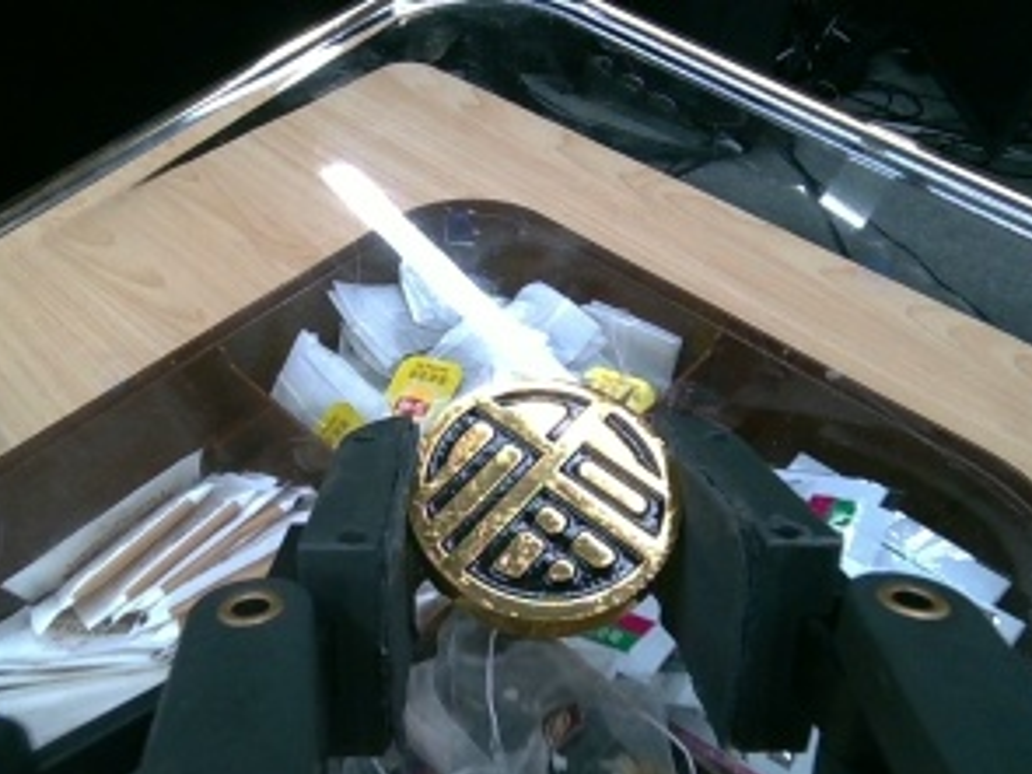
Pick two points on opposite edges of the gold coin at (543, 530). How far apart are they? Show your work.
True size ≈ 3.1 cm
Edge pixels: (543, 387), (543, 635)
Apparent size = 635 - 387 = 248 px
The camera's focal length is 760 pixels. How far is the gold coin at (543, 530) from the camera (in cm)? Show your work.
Distance = focal length * true size / apparent size = 760 * 3.1 / 248 = 9.5 cm
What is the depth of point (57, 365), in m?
0.339
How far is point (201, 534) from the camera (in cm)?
24.1
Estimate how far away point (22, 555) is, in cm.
23.0
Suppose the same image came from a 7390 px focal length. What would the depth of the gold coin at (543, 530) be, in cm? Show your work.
Distance = focal length * true size / apparent size = 7390 * 3.1 / 248 = 92.4 cm
